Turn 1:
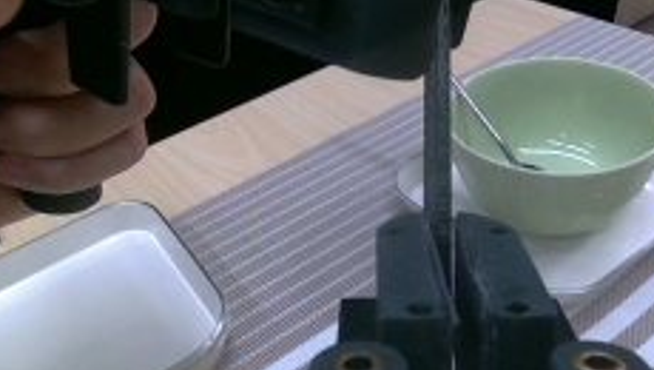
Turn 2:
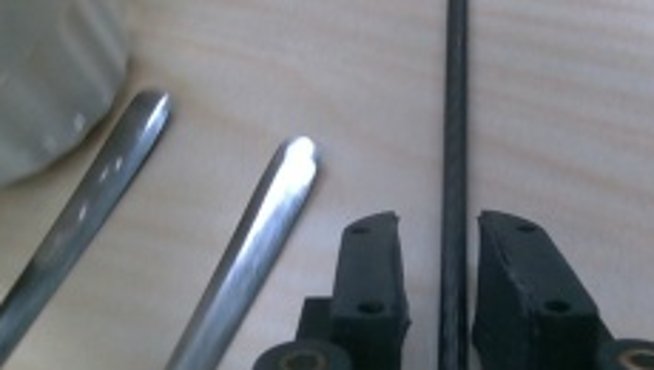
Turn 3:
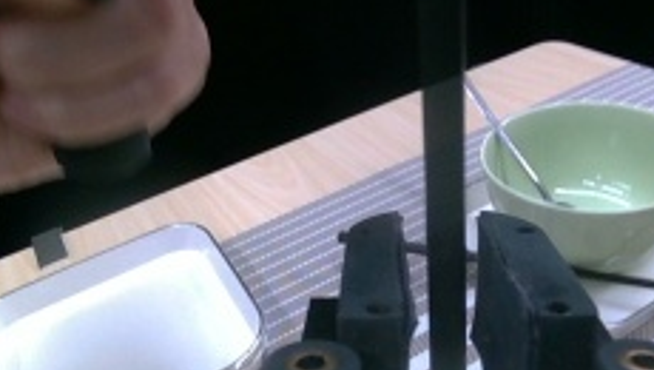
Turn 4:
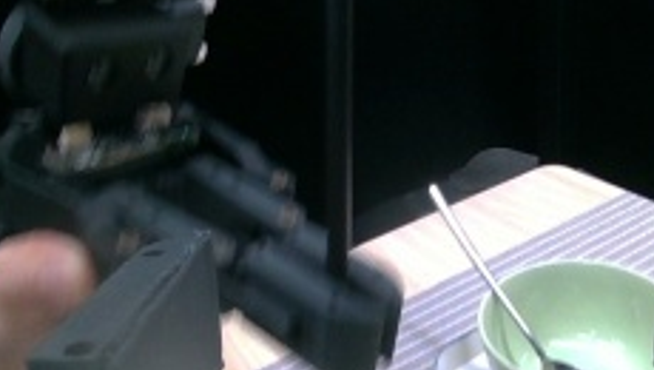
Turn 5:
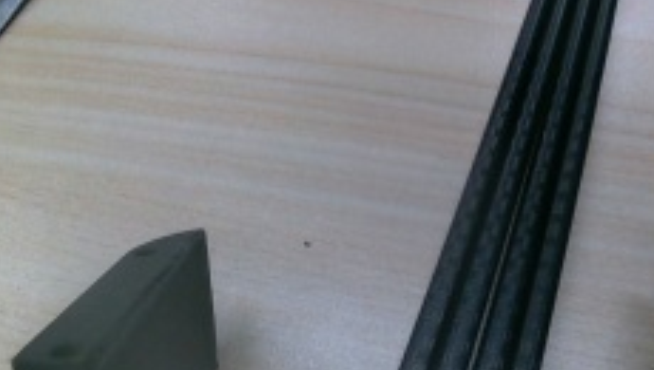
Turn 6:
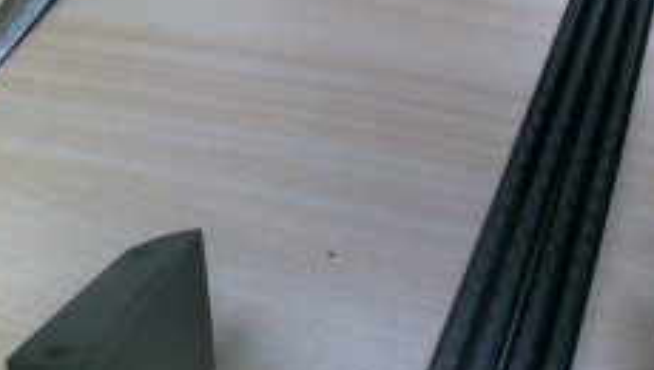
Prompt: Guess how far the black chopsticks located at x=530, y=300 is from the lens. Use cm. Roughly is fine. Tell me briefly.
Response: That's 10 cm.

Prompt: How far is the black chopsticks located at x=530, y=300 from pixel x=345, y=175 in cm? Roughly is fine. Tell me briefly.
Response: Approximately 4 cm.

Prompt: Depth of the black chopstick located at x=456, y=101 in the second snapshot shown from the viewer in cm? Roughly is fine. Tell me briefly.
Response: The black chopstick located at x=456, y=101 in the second snapshot shown sits about 13 cm away.

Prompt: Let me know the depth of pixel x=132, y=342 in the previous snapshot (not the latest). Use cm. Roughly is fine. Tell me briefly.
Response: Depth: 6 cm.

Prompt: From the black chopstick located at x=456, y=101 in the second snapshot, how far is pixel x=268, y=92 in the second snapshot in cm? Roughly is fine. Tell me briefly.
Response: About 4 cm apart.

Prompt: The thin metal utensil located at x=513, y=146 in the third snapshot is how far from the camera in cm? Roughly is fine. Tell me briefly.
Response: It's 37 cm away.

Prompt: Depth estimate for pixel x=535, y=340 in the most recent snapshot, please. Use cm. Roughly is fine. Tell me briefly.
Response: Somewhere near 10 cm.

